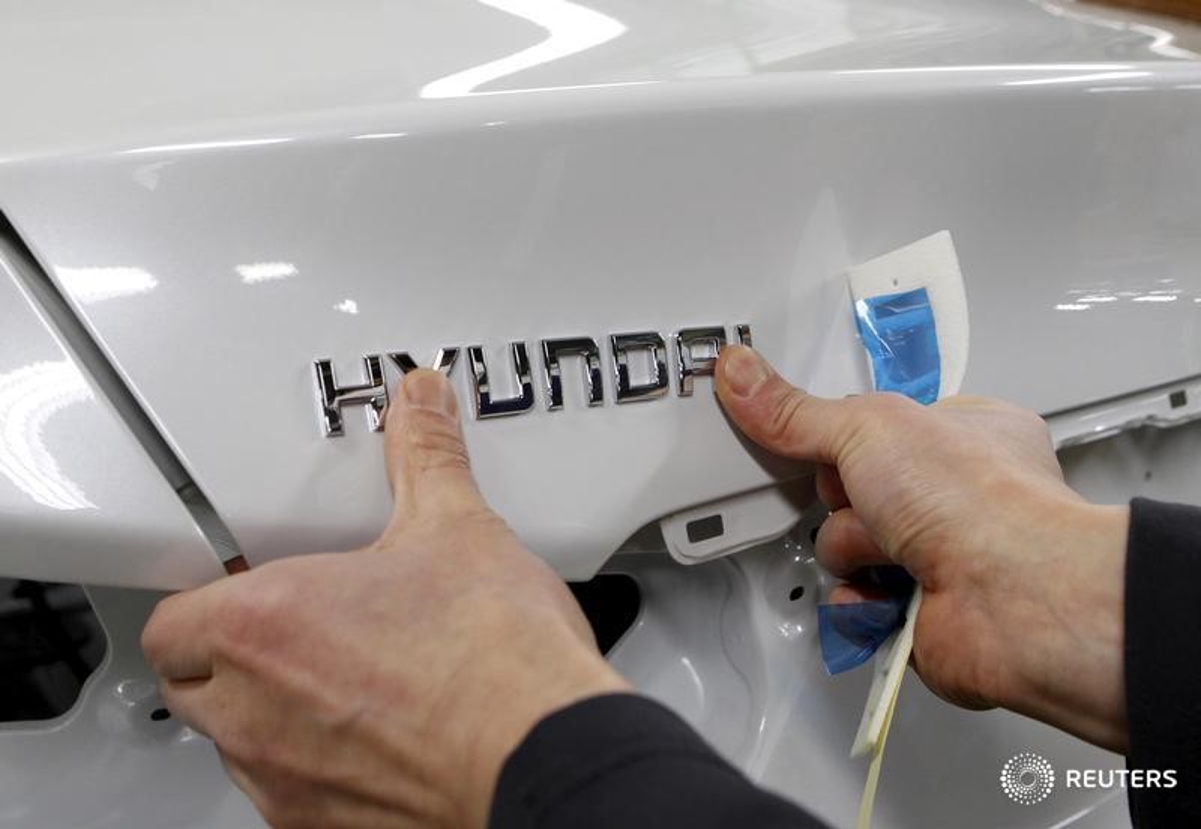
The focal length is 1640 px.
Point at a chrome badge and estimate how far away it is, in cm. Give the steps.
Pixel: (520, 373)
Opposite edges: (319, 397), (748, 343)
Span in pixels = √((748 - 319)² + (397 - 343)²) = 432 px
Actual span ≈ 17.5 cm
Distance = focal length × actual span / span in pixels = 1640 × 17.5 / 432 = 66.4 cm
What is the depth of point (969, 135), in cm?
73.8
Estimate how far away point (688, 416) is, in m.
0.685
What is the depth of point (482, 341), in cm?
65.2
